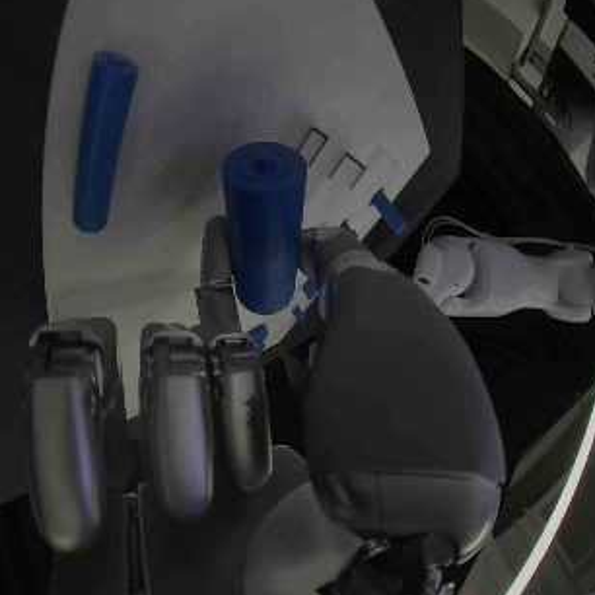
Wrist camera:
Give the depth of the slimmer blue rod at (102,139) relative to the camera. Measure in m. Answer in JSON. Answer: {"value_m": 0.065}
